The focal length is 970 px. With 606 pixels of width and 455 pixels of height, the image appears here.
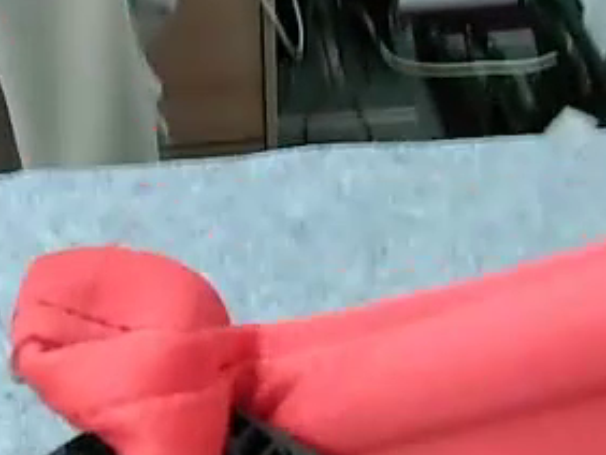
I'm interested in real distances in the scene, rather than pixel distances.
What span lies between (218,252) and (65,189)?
118 millimetres

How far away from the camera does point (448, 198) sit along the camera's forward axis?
60.7cm

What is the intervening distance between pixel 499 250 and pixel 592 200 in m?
0.073

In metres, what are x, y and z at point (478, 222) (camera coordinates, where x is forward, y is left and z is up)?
(0.589, -0.103, 0.003)

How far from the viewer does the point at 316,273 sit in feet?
1.836

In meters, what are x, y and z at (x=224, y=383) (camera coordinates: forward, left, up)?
(0.128, 0.010, -0.021)

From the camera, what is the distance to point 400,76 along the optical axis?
63.10 inches

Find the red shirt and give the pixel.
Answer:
[587,445]

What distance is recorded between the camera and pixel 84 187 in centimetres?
62.0

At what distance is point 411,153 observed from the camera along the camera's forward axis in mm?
640

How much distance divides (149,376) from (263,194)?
1.614ft

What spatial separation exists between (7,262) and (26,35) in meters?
0.237

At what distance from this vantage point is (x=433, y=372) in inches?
5.30

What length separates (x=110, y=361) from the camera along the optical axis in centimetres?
12.3

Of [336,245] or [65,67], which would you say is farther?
[65,67]

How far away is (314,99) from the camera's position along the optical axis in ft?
5.124

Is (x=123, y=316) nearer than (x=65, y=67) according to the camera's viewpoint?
Yes

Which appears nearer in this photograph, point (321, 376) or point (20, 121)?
point (321, 376)
